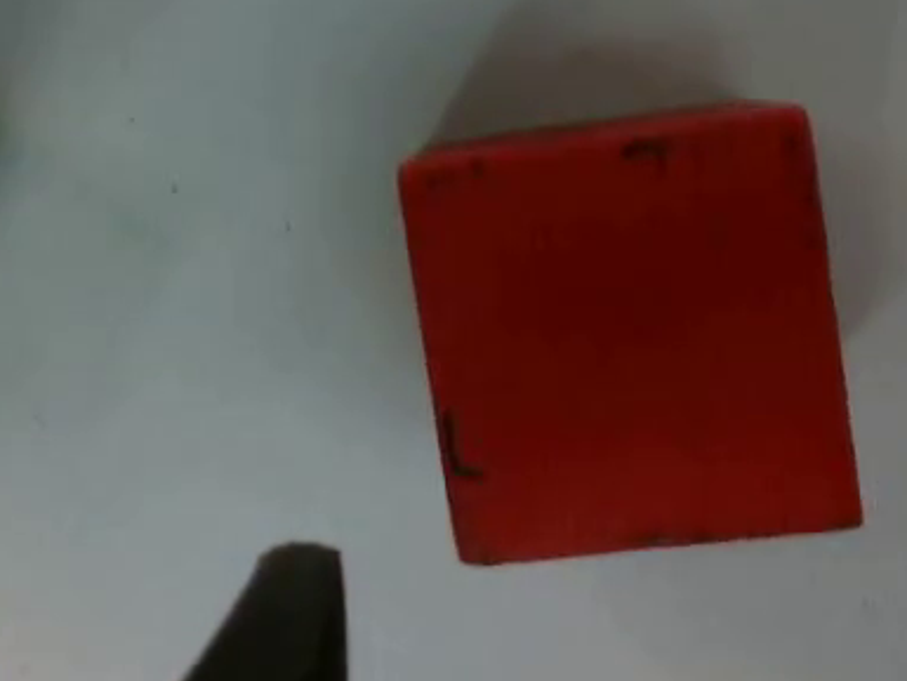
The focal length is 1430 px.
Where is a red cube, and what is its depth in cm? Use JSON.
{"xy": [634, 331], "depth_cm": 17.1}
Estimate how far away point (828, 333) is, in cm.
16.9
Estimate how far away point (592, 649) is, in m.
0.226
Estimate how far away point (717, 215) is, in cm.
16.9
